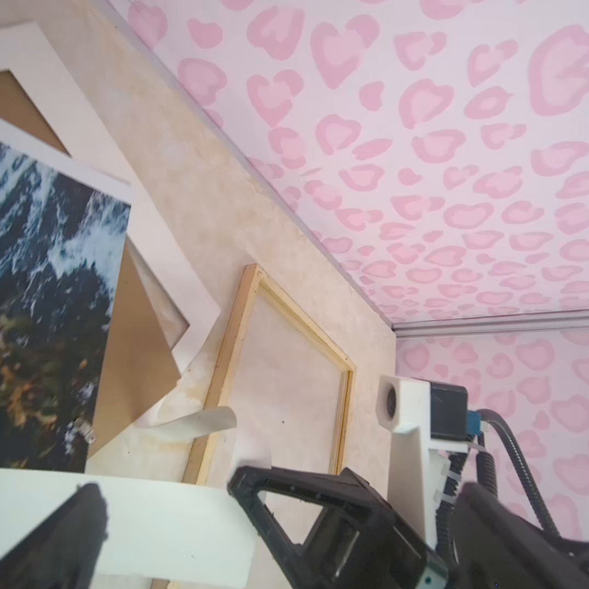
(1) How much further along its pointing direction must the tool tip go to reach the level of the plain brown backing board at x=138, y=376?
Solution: 8.7 inches.
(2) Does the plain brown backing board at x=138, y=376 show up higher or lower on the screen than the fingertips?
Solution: Higher.
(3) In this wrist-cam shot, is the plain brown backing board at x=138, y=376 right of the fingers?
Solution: No.
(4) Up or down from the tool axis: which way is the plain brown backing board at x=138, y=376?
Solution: Down.
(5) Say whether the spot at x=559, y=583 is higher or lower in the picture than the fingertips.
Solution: Lower.
